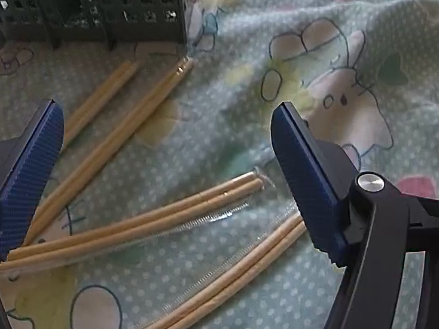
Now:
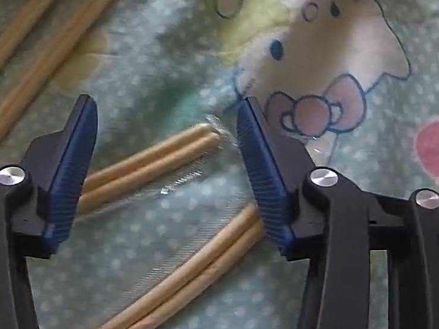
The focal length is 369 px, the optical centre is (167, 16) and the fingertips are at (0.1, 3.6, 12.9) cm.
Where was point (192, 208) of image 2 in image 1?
[244, 226]
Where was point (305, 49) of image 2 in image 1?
[323, 126]
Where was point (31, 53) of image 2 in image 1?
[116, 113]
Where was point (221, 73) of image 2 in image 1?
[263, 139]
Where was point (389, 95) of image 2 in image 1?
[376, 159]
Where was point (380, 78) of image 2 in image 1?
[370, 148]
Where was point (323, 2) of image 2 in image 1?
[337, 95]
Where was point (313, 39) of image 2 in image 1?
[328, 120]
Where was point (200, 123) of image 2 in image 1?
[249, 172]
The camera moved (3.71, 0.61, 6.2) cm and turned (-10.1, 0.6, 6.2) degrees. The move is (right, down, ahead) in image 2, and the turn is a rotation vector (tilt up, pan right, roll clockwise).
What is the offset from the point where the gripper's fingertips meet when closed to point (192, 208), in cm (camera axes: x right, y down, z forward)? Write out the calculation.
Same point in image 1: (244, 226)
Lens distortion: too large to triangulate
Estimated depth ~ 11.1 cm
Right of the camera ~ 0.8 cm
Down from the camera ~ 6.4 cm
From the fingertips = (right, down, depth) - fingertips = (0.8, 6.4, 11.1) - (0.1, 3.6, 12.9) = (0.7, 2.8, -1.8) cm
Would closing now pinch that exact spot? no
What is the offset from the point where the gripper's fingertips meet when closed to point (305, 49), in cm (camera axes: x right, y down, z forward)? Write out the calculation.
Same point in image 1: (323, 126)
Lens distortion: too large to triangulate
Estimated depth ~ 13.2 cm
Right of the camera ~ 5.2 cm
Down from the camera ~ 1.3 cm
From the fingertips = (right, down, depth) - fingertips = (5.2, 1.3, 13.2) - (0.1, 3.6, 12.9) = (5.1, -2.3, 0.3) cm
Would closing now pinch that exact spot? no
